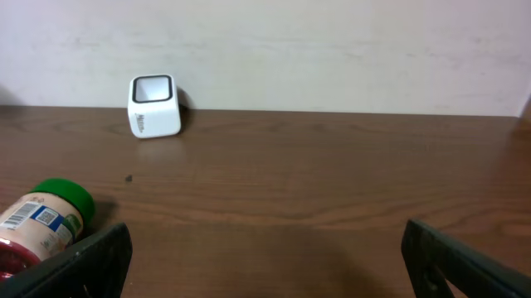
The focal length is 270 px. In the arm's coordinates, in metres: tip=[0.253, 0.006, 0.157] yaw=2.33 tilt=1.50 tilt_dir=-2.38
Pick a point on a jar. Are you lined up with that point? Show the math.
Jar: at (41, 219)
Where the gripper would land if lowered straight down: below the picture
Offset right in the picture ~ -0.205 m
Offset up in the picture ~ 0.115 m
Picture right, in the arm's axes = (cos(yaw), sin(yaw)) = (cos(2.33), sin(2.33)) = (-0.688, 0.725)
Picture up, in the arm's axes = (-sin(yaw), cos(yaw)) = (-0.725, -0.688)
Move = offset right * picture right + offset up * picture up = -0.205 * (-0.688, 0.725) + 0.115 * (-0.725, -0.688) = (0.058, -0.228) m
Goal = tip + move = (0.253, 0.006) + (0.058, -0.228) = (0.311, -0.222) m
Length of the move = sqrt(0.058**2 + (-0.228)**2) = 0.235 m
Lined up (within 0.02 m)? 0.235 >= 0.02, so no
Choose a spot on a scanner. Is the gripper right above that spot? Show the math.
Scanner: at (153, 105)
Where the gripper would land if lowered straight down: below the picture
Offset right in the picture ~ -0.198 m
Offset up in the picture ~ 0.385 m
Picture right, in the arm's axes = (cos(yaw), sin(yaw)) = (cos(2.33), sin(2.33)) = (-0.688, 0.725)
Picture up, in the arm's axes = (-sin(yaw), cos(yaw)) = (-0.725, -0.688)
Move = offset right * picture right + offset up * picture up = -0.198 * (-0.688, 0.725) + 0.385 * (-0.725, -0.688) = (-0.143, -0.408) m
Goal = tip + move = (0.253, 0.006) + (-0.143, -0.408) = (0.110, -0.402) m
Length of the move = sqrt((-0.143)**2 + (-0.408)**2) = 0.432 m
Lined up (within 0.02 m)? 0.432 >= 0.02, so no
